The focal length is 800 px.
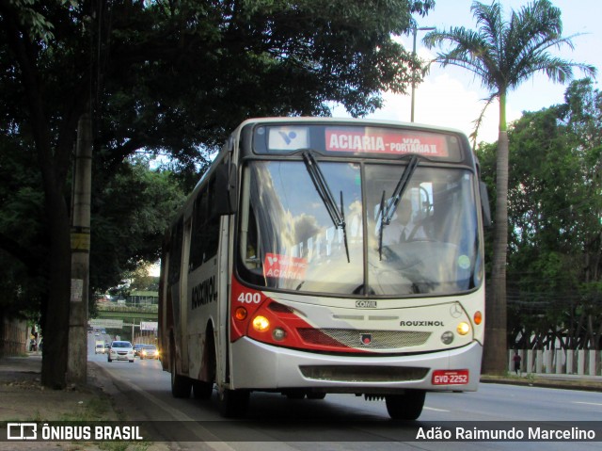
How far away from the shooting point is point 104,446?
727 centimetres

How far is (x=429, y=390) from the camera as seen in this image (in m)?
8.70

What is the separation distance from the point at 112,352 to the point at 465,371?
150 feet

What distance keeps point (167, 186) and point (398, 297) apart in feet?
86.9

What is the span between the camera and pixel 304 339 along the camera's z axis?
8.47 metres

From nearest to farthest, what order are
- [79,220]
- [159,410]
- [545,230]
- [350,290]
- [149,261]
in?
1. [350,290]
2. [159,410]
3. [79,220]
4. [149,261]
5. [545,230]

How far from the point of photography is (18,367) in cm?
2988

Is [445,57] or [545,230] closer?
[445,57]

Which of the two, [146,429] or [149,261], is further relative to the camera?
[149,261]

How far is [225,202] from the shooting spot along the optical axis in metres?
8.77

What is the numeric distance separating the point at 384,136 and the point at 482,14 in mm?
21356

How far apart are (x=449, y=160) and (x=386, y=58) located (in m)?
5.90

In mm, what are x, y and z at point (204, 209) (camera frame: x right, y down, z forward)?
(-1395, -231, 11531)

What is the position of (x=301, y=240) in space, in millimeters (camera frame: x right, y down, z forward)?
(5, 166, 8773)

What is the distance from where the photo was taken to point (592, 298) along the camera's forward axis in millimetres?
42875

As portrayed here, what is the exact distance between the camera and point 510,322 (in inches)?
2073

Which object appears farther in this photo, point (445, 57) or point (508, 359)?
point (508, 359)

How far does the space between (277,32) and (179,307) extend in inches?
202

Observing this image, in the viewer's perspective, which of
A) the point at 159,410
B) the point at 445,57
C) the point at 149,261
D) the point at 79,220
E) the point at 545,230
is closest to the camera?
the point at 159,410

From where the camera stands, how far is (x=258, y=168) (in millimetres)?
9086

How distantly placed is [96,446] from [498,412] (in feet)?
24.5

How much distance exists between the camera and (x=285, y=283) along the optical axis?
28.2 feet

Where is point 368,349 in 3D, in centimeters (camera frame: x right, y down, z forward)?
(72, 133, 852)
